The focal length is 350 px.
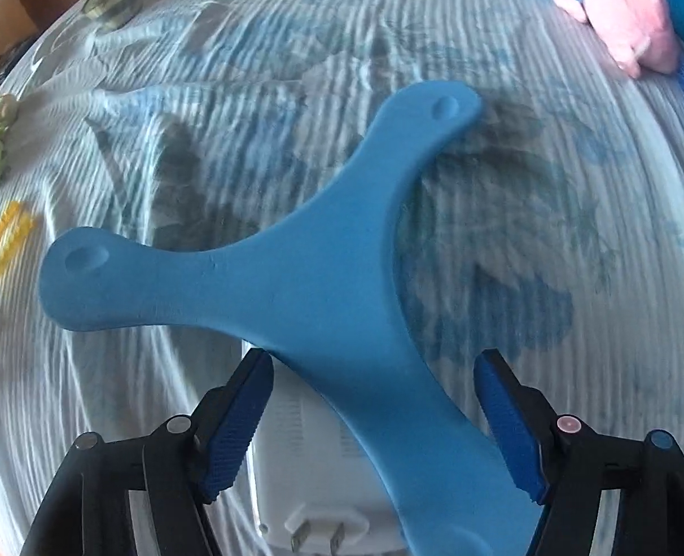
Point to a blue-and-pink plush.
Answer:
(606, 0)

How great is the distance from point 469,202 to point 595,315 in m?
0.088

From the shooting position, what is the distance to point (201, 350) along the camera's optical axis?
150 mm

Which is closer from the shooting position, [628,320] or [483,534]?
[483,534]

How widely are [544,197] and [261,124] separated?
0.542ft

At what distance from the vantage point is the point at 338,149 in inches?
6.95

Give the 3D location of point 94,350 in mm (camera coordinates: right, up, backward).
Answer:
(-140, -42, -157)

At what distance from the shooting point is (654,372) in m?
0.126

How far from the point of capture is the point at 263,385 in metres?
0.104

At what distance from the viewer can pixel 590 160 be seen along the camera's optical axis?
164mm

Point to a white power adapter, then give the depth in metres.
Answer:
[319, 491], 0.108 metres

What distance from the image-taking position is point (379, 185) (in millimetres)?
138

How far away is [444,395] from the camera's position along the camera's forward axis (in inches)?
4.17

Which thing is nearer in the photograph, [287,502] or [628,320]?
[287,502]

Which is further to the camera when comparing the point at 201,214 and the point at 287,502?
the point at 201,214

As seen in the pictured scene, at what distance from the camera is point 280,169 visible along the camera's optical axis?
0.578 ft

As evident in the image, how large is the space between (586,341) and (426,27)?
23.9 cm

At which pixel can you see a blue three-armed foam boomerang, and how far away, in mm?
[319, 283], 123 mm

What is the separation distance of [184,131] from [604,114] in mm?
286

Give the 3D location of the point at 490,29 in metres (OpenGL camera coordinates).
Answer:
(0.112, 0.195, -0.203)
